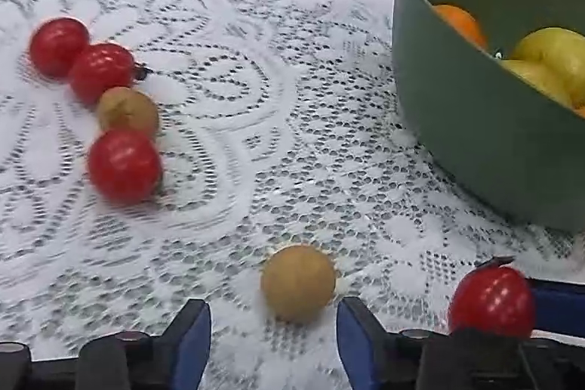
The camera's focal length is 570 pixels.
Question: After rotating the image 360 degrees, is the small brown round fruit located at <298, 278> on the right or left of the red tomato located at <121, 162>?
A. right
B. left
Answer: A.

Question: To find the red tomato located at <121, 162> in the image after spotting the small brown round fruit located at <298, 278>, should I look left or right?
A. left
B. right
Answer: A.

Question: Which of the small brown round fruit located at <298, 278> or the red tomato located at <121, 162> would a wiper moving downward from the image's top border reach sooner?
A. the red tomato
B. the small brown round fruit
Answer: A.

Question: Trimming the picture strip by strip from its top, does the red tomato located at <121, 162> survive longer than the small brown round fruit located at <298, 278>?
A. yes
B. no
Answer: B.

